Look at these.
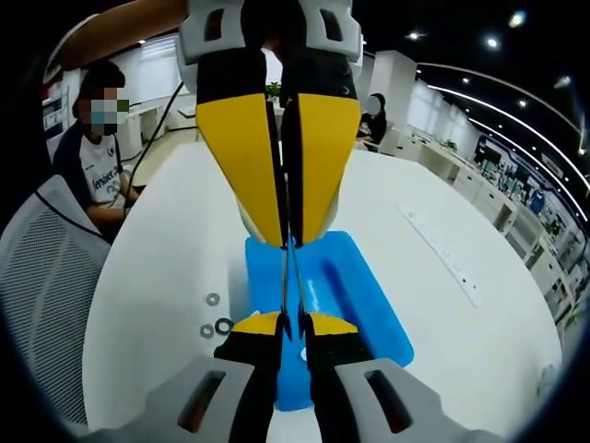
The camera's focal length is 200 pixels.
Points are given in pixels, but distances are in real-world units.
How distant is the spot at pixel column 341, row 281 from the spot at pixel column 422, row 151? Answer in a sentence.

Taking depth into account, the spot at pixel column 422, row 151 and the spot at pixel column 341, row 281 are 3.095 m apart.

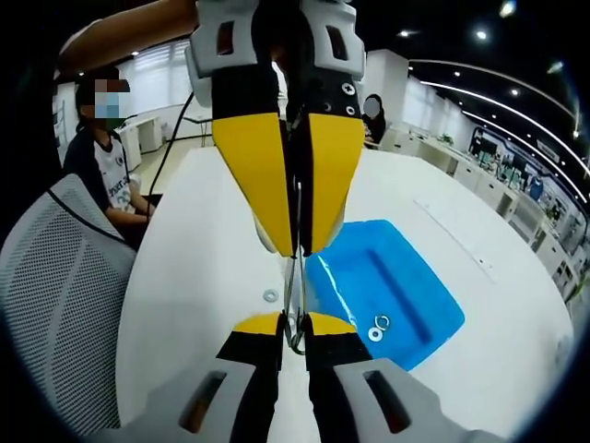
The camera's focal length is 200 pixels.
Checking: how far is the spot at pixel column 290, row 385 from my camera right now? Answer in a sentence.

The spot at pixel column 290, row 385 lies at roughly 0.121 m from the camera.

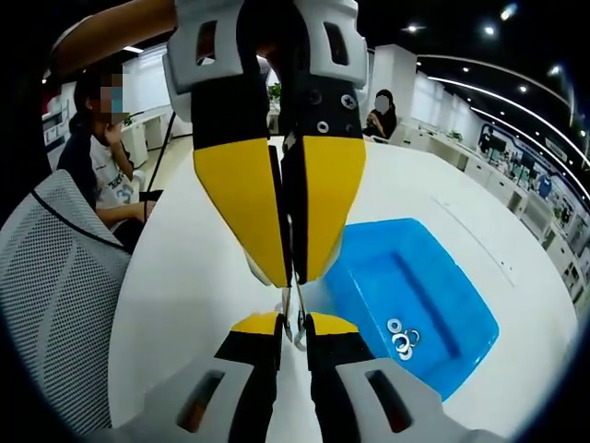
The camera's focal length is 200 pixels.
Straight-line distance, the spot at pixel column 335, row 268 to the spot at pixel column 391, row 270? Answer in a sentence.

Going straight from the spot at pixel column 335, row 268 to the spot at pixel column 391, row 270 covers 0.085 m.

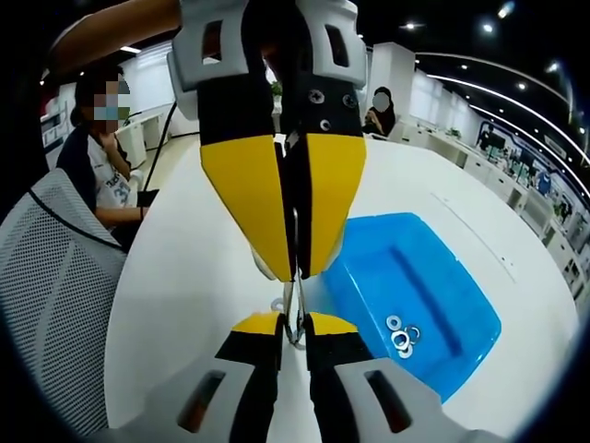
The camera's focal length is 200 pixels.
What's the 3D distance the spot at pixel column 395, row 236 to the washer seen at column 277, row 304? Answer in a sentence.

Taking depth into account, the spot at pixel column 395, row 236 and the washer seen at column 277, row 304 are 0.148 m apart.

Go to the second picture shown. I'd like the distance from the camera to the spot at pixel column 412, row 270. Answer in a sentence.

The spot at pixel column 412, row 270 lies at roughly 0.195 m from the camera.

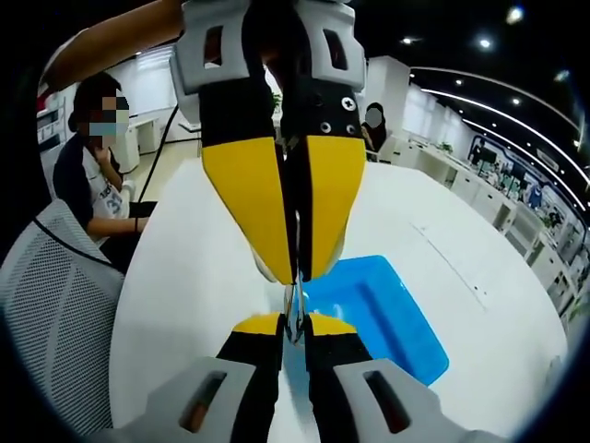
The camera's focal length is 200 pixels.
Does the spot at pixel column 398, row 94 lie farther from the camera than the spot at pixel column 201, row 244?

yep

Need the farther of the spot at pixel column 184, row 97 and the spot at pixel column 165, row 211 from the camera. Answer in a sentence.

Comparing how far the spot at pixel column 184, row 97 and the spot at pixel column 165, row 211 are from the camera, the farther is the spot at pixel column 165, row 211.

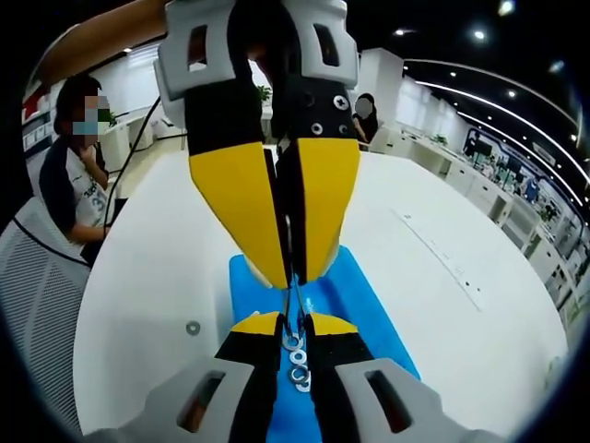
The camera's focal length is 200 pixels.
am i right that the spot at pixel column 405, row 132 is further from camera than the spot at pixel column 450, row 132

nope

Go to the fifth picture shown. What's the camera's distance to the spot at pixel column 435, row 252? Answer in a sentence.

The camera's distance to the spot at pixel column 435, row 252 comes out to 0.333 m.

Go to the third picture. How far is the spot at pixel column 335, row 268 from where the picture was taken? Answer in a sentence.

The camera is separated from the spot at pixel column 335, row 268 by 0.163 m.

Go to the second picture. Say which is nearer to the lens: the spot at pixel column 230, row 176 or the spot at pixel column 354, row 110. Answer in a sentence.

The spot at pixel column 230, row 176 and the spot at pixel column 354, row 110 differ in depth, and the closer of them is the spot at pixel column 354, row 110.

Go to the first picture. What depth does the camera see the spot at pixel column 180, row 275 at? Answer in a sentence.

The spot at pixel column 180, row 275 sits 0.201 m from the camera.

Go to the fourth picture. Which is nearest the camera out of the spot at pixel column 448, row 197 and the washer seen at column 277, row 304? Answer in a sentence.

In the depth comparison of the spot at pixel column 448, row 197 and the washer seen at column 277, row 304, the closer one is the washer seen at column 277, row 304.

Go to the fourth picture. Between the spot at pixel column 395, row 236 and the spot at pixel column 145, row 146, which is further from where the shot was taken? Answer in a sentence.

Between the spot at pixel column 145, row 146 and the spot at pixel column 395, row 236, the one lying at greater depth is the spot at pixel column 145, row 146.

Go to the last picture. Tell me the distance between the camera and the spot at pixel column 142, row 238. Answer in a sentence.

The z-distance from the camera to the spot at pixel column 142, row 238 is 0.230 m.

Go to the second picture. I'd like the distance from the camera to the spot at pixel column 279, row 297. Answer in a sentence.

The spot at pixel column 279, row 297 is at a depth of 0.196 m.

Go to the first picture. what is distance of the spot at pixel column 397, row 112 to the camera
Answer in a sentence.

Relative to the camera, the spot at pixel column 397, row 112 sits at a depth of 3.393 m.

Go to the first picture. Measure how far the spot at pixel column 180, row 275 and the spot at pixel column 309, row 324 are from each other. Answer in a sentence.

The straight-line distance between the spot at pixel column 180, row 275 and the spot at pixel column 309, row 324 is 0.185 m.

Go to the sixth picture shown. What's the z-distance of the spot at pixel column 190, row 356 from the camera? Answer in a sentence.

The distance between the lens and the spot at pixel column 190, row 356 is 0.129 m.

